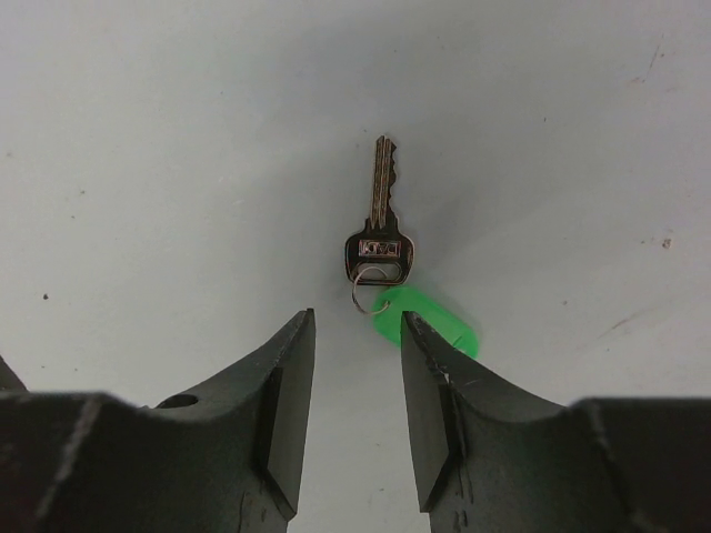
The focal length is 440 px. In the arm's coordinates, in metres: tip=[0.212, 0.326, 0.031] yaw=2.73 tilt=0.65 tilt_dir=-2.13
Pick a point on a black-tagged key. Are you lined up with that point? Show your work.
Black-tagged key: at (381, 247)
Spot straight below the gripper: (353, 306)
Error right in the image ≈ 0.010 m
Error up in the image ≈ 0.022 m
Image right, in the arm's axes = (cos(yaw), sin(yaw)) = (cos(2.73), sin(2.73)) = (-0.916, 0.400)
Image up, in the arm's axes = (-sin(yaw), cos(yaw)) = (-0.400, -0.916)
Move = error right × image right + error up × image up = 0.010 × (-0.916, 0.400) + 0.022 × (-0.400, -0.916) = (-0.018, -0.016) m
Target = tip + move = (0.212, 0.326) + (-0.018, -0.016) = (0.194, 0.310) m
Length of the move = √((-0.018)² + (-0.016)²) = 0.024 m
Lined up (within 0.02 m)? 0.024 ≥ 0.02, so no
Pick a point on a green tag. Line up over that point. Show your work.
Green tag: at (403, 299)
Spot straight below the gripper: (353, 306)
Error right in the image ≈ 0.018 m
Error up in the image ≈ 0.003 m
Image right, in the arm's axes = (cos(yaw), sin(yaw)) = (cos(2.73), sin(2.73)) = (-0.916, 0.400)
Image up, in the arm's axes = (-sin(yaw), cos(yaw)) = (-0.400, -0.916)
Move = error right × image right + error up × image up = 0.018 × (-0.916, 0.400) + 0.003 × (-0.400, -0.916) = (-0.018, 0.004) m
Target = tip + move = (0.212, 0.326) + (-0.018, 0.004) = (0.194, 0.330) m
Length of the move = √((-0.018)² + 0.004²) = 0.018 m
Lined up already (within 0.02 m)? 0.018 < 0.02, so yes
